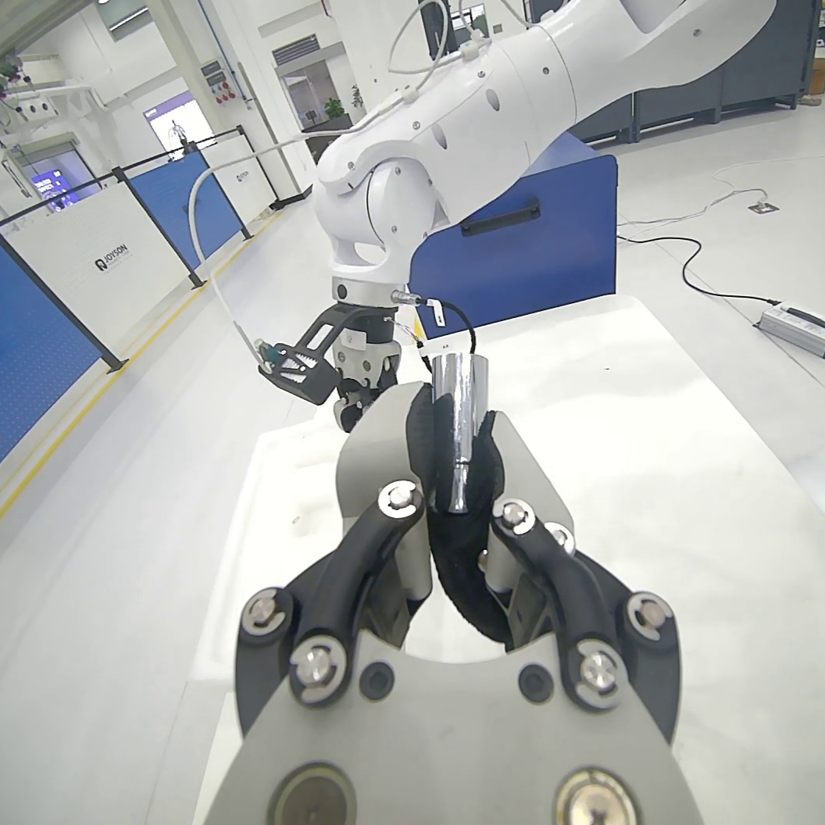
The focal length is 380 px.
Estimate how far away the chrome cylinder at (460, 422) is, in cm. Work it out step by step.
Real span ≈ 5.4 cm
Edge pixels: (460, 352), (460, 512)
Apparent span = 512 − 352 = 160 px
Distance from the camera = focal length × real span / apparent span = 380 × 5.4 / 160 = 12.8 cm
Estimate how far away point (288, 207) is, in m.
5.621
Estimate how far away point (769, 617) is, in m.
0.284
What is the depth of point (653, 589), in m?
0.324
